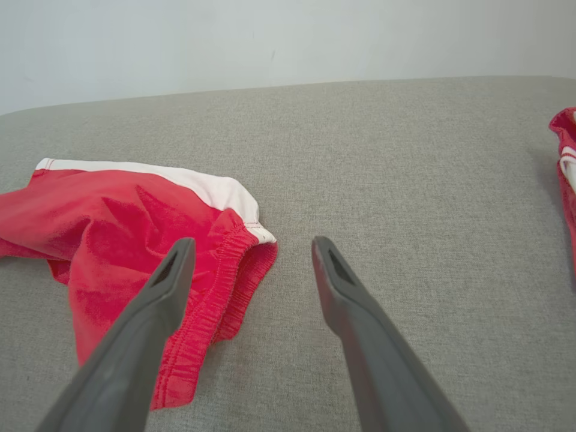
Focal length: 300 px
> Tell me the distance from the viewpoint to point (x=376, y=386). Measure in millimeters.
61 mm.
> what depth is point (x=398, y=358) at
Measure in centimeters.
6.4 cm.
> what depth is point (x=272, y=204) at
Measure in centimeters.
24.6 cm.
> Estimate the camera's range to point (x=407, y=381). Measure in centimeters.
6.0 cm.
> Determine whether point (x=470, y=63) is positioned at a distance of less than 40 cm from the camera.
No.
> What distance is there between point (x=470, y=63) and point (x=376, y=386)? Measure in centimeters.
64.2 cm.
